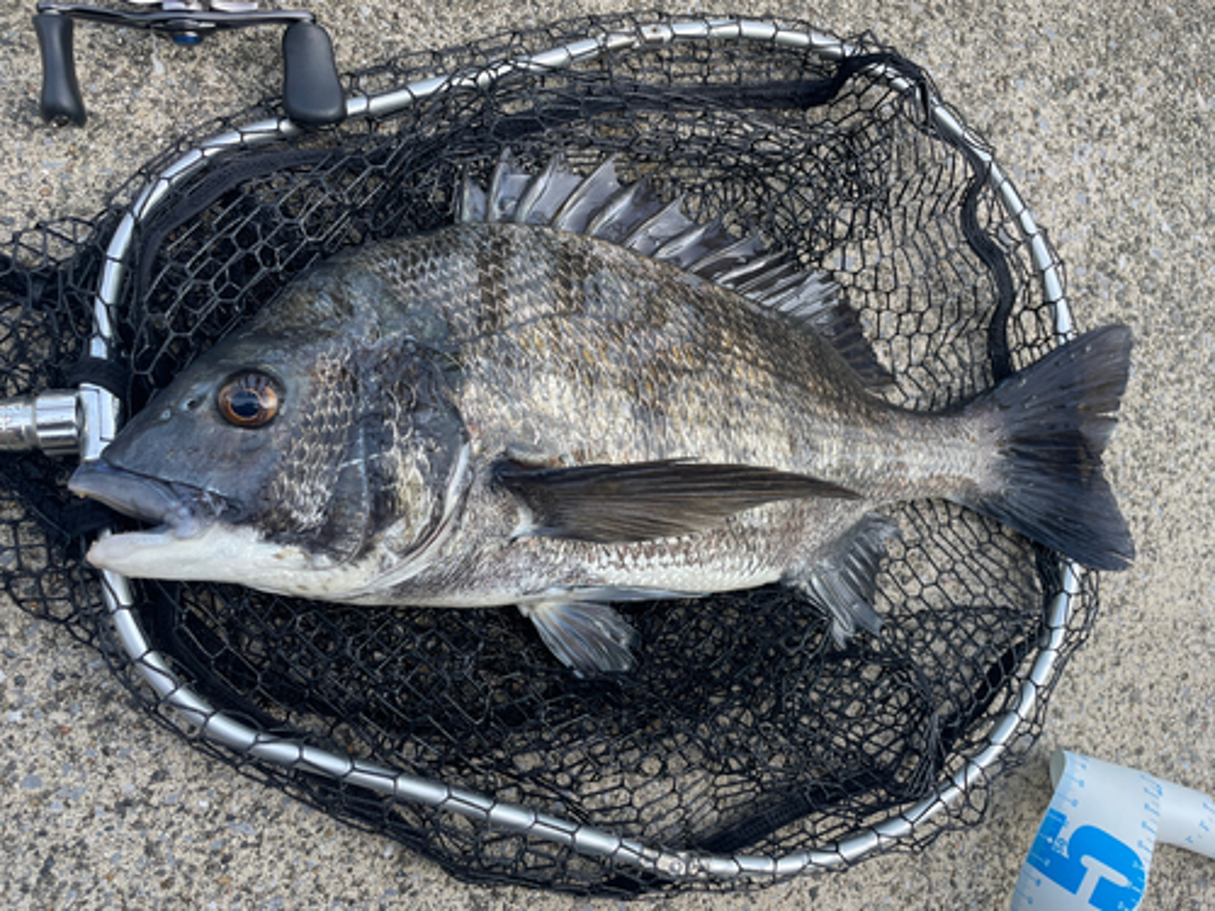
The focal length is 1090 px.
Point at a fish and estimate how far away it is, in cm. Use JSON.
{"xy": [586, 428], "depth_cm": 42.1}
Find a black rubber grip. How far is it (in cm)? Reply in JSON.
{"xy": [59, 71], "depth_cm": 43.9}
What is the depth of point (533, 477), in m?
0.402
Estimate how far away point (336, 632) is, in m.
0.443
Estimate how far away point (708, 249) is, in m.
0.488
